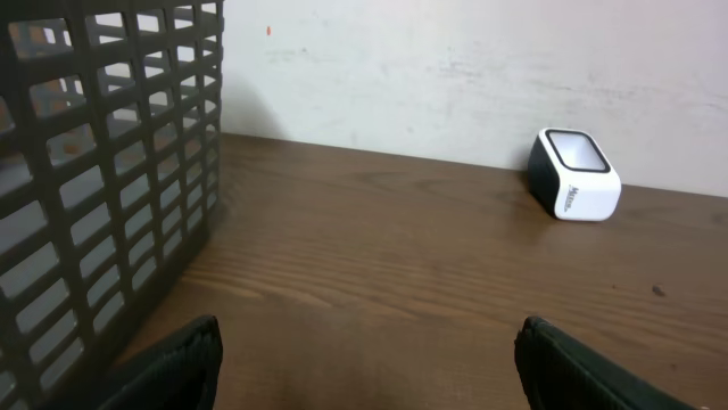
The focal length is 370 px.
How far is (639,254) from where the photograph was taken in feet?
1.440

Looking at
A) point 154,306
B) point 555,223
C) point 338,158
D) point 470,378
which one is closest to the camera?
point 470,378

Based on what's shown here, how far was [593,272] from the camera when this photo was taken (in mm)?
398

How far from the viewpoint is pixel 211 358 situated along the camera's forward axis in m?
0.091

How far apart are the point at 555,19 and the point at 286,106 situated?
0.410 metres

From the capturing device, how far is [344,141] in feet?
2.019

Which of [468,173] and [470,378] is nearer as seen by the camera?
[470,378]

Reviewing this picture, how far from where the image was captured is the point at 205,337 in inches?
3.47

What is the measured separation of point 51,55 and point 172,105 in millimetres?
96

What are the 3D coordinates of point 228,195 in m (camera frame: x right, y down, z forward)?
(-0.171, -0.013, 0.452)

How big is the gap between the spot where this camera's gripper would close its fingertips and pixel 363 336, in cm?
21.2

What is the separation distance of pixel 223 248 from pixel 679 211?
0.640 m

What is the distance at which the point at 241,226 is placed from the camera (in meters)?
0.402

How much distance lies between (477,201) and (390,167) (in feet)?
0.458

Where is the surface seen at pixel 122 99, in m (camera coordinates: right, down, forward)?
(-0.130, -0.056, 0.193)

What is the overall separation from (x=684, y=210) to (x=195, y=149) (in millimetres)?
673

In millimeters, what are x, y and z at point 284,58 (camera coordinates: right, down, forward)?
(-124, -221, 555)

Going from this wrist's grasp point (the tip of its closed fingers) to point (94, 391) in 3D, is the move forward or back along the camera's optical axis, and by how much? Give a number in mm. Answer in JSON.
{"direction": "back", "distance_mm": 36}

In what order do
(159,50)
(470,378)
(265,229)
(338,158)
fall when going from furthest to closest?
(338,158) → (265,229) → (470,378) → (159,50)

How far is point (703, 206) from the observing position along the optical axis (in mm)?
573

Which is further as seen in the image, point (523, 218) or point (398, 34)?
point (398, 34)

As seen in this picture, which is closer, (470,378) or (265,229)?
(470,378)

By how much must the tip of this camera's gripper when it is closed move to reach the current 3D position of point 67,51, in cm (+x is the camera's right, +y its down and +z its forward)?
(-12.6, -9.9, 5.9)

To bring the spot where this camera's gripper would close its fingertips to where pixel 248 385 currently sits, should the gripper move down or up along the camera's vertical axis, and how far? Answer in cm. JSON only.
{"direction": "down", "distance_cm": 8.9}

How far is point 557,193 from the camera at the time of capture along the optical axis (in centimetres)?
47.0

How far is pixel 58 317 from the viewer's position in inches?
7.28

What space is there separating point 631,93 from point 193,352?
66.3 centimetres
